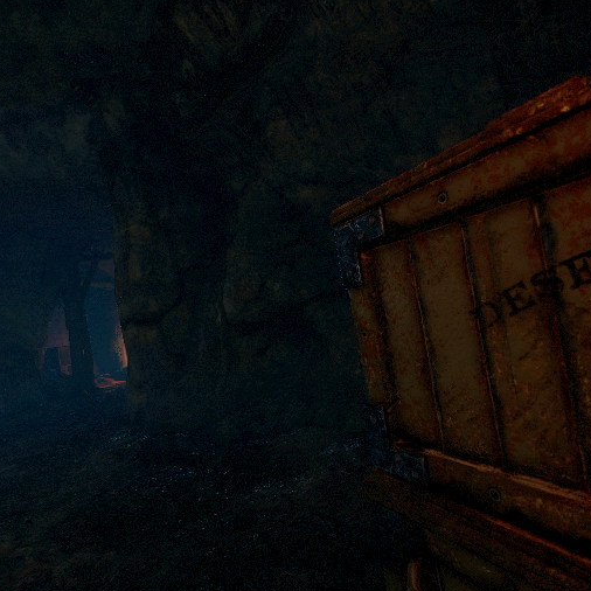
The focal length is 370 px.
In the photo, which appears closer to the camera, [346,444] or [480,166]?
[480,166]

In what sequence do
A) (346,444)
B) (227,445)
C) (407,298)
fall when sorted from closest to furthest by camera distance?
(407,298)
(346,444)
(227,445)

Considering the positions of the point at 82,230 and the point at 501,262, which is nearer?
the point at 501,262

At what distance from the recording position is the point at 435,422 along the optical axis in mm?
998

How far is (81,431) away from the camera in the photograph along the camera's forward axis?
6.15 m

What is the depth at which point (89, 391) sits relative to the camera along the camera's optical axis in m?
11.3

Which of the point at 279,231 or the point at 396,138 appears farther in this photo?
the point at 279,231

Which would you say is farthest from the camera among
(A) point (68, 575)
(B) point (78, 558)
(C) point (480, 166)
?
(B) point (78, 558)

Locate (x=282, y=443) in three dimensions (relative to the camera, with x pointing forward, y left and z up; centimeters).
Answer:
(417, 15, -165)

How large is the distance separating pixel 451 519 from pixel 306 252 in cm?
485

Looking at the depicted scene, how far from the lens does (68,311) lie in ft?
37.1

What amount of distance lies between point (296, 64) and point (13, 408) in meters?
11.0

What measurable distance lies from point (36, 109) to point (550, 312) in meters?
7.42

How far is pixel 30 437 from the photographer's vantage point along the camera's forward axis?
6.33 metres

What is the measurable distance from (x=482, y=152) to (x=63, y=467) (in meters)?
5.35

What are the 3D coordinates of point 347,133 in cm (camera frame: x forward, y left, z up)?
(504, -71, 218)

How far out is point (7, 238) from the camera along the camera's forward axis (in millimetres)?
9575

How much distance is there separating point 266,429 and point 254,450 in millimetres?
542

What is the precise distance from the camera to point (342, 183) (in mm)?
5593

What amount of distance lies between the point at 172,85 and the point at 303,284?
3.15 meters

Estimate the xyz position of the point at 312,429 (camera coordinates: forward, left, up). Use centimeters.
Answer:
(441, -21, -158)

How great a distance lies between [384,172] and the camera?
5.31 meters

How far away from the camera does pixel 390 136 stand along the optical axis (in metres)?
5.11
